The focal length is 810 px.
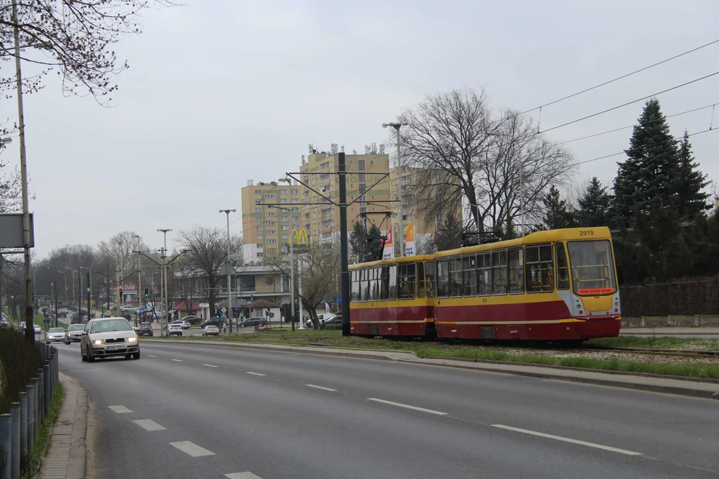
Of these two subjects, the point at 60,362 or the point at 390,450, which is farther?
the point at 60,362

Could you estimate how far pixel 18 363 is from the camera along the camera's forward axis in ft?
41.3

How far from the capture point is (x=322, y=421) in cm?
1159

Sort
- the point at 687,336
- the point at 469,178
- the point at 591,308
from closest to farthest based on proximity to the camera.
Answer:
the point at 591,308 < the point at 687,336 < the point at 469,178

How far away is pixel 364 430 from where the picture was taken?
34.6ft

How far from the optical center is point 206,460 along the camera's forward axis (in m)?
8.97

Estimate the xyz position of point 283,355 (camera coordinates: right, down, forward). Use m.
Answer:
(-2.68, 4.07, 28.44)

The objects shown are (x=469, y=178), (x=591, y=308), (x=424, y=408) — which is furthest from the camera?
(x=469, y=178)

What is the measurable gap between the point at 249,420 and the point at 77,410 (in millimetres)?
3433

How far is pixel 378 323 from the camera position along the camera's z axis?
34.9 meters

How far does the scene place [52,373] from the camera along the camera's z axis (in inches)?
586

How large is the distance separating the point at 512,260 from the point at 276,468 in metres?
18.3

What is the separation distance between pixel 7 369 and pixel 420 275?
2107cm

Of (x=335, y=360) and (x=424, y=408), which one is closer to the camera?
(x=424, y=408)

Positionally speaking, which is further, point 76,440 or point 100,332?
point 100,332

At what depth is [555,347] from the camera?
2485 centimetres

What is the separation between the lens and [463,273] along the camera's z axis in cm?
2879

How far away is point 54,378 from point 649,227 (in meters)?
34.9

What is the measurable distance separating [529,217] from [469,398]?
139 feet

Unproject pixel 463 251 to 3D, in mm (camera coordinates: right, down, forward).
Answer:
(3708, 439, 28943)

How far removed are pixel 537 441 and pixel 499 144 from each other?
46894 mm

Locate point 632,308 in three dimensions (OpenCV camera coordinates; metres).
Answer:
(14.65, 3.69, 43.34)

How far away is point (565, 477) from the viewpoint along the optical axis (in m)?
7.27
